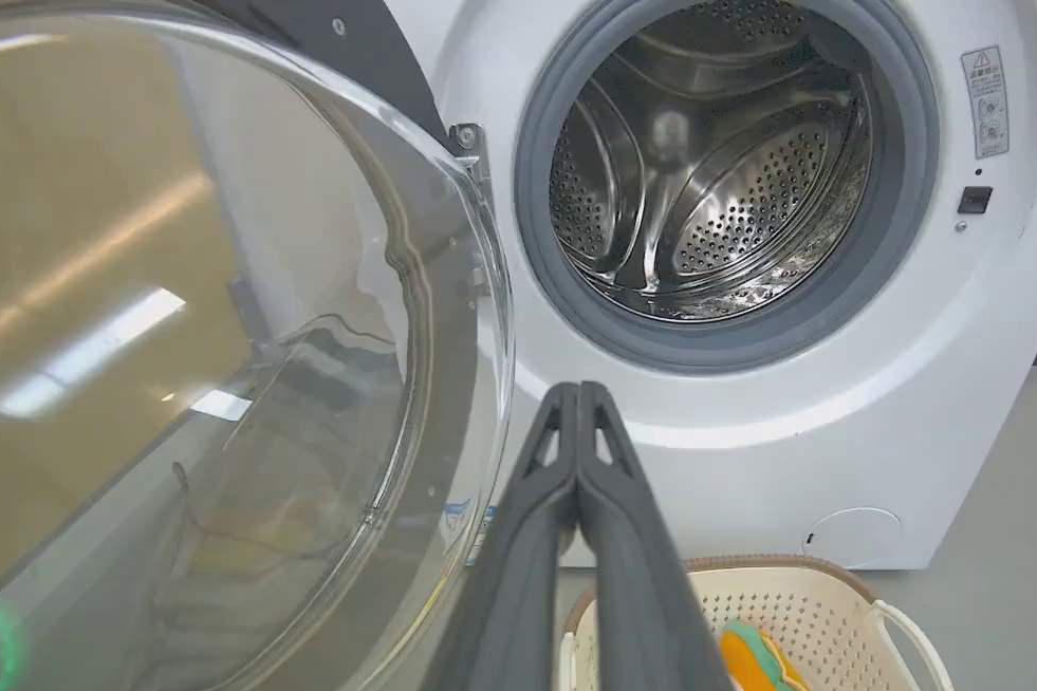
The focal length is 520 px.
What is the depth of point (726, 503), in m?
0.575
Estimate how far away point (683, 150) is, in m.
0.751
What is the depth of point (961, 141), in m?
0.384
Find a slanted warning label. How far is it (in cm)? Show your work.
Pixel: (985, 77)
Endpoints: (980, 50), (996, 154)
Apparent size = √((996 - 980)² + (154 - 50)²) = 105 px
Real size ≈ 7.9 cm
Depth = focal length × real size / apparent size = 520 × 7.9 / 105 = 39.1 cm
